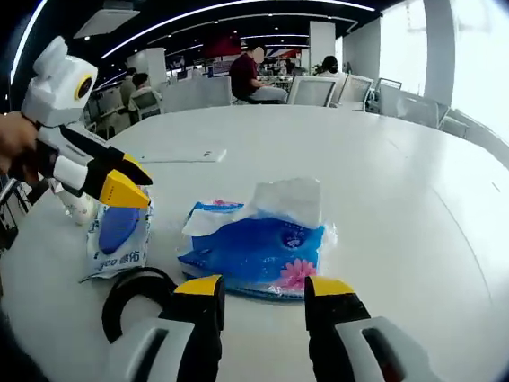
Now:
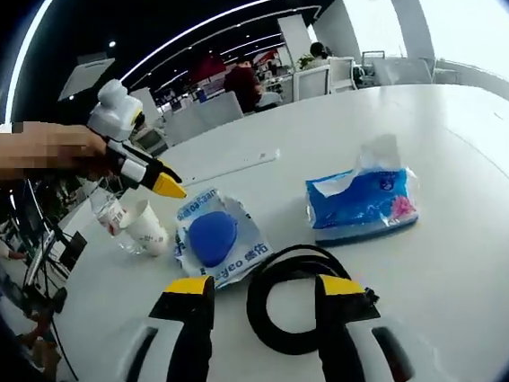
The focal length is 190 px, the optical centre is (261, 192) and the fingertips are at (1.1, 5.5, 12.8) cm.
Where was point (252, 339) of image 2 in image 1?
[101, 332]
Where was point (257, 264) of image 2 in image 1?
[124, 270]
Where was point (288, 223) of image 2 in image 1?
[171, 240]
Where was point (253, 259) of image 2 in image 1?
[124, 263]
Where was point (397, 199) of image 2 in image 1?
[297, 263]
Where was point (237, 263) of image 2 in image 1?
[112, 261]
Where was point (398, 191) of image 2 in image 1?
[305, 252]
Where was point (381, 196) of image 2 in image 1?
[278, 252]
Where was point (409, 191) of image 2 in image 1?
[321, 258]
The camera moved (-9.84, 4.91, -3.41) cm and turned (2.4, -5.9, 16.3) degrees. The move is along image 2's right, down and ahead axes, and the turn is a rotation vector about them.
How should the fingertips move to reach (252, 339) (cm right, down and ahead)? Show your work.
Same point in image 1: (101, 332)
Lens distortion: too large to triangulate
Depth by eye ≈ 14.7 cm
Right of the camera ≈ -0.8 cm
Down from the camera ≈ 14.5 cm
Offset = (right, down, depth) - fingertips = (-0.8, 14.5, 14.7) - (1.1, 5.5, 12.8) = (-1.9, 9.0, 1.9) cm
Between the fingers? no
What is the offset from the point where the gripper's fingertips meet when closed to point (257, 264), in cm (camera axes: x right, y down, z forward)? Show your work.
Same point in image 1: (124, 270)
Lens distortion: too large to triangulate
Depth by eye ≈ 20.2 cm
Right of the camera ≈ -0.4 cm
Down from the camera ≈ 8.0 cm
Offset = (right, down, depth) - fingertips = (-0.4, 8.0, 20.2) - (1.1, 5.5, 12.8) = (-1.5, 2.5, 7.4) cm
Between the fingers? no
